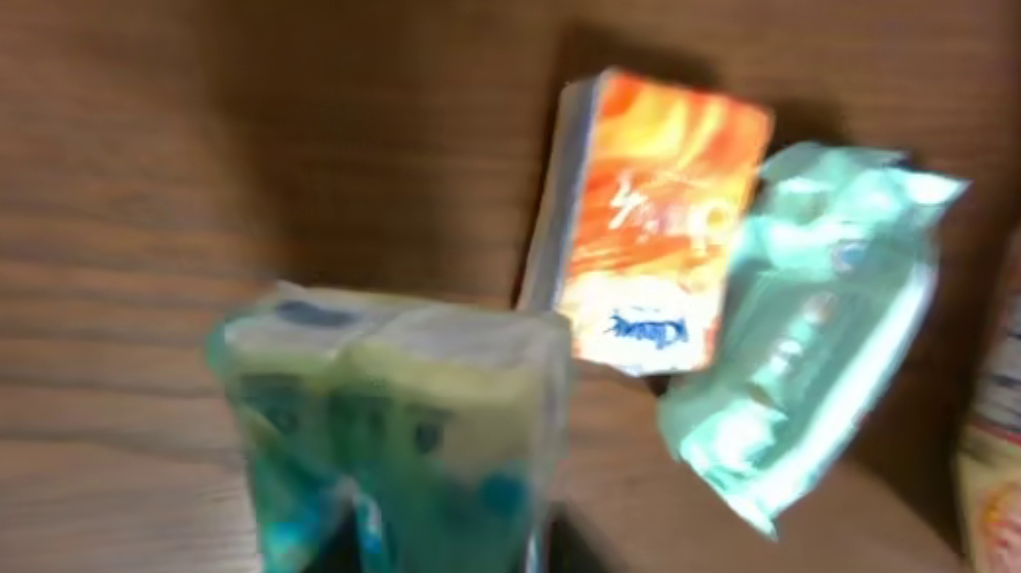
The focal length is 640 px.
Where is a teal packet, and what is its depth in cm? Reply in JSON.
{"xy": [832, 268], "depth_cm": 17.8}
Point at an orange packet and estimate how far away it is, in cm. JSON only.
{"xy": [660, 145], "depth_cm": 16.1}
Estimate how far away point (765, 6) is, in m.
0.19
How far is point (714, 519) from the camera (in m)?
0.22
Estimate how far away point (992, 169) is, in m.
0.22
